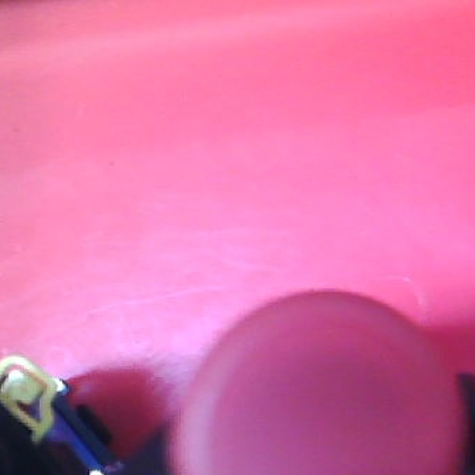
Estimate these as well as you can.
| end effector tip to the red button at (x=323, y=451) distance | 3.6 cm |
